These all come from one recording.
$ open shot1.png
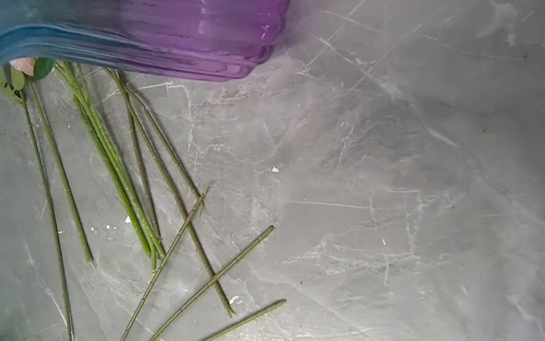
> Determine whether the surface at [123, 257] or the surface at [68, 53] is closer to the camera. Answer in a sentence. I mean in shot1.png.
Of the surface at [123, 257] and the surface at [68, 53], the camera is closer to the surface at [68, 53].
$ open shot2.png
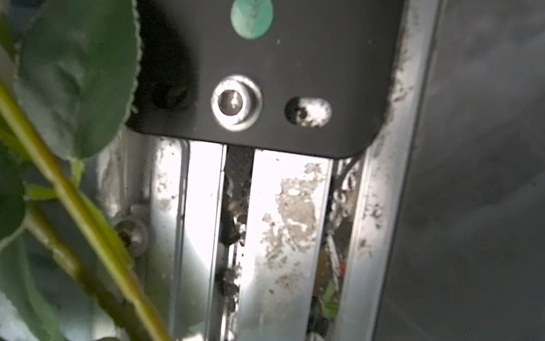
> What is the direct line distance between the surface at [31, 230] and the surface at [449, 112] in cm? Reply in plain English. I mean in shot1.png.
Straight-line distance, the surface at [31, 230] to the surface at [449, 112]: 49.7 cm.
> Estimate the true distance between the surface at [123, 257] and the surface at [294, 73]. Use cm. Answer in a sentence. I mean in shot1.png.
The surface at [123, 257] and the surface at [294, 73] are 25.1 cm apart.
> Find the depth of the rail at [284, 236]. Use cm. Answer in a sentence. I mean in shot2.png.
The estimated depth of the rail at [284, 236] from the camera is 9.9 cm.
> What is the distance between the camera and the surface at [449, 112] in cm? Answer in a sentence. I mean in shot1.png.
The camera is separated from the surface at [449, 112] by 25.4 cm.
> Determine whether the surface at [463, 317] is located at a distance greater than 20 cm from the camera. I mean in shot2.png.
no
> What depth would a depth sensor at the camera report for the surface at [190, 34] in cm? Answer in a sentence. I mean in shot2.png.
The surface at [190, 34] appears at a camera distance of 8.6 cm.
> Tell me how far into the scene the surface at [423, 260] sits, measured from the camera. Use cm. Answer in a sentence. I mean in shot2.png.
As far as I can tell, the surface at [423, 260] is 9.7 cm from the camera.
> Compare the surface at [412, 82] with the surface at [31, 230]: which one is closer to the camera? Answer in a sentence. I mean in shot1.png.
Between the surface at [412, 82] and the surface at [31, 230], the lens is nearest to the surface at [412, 82].
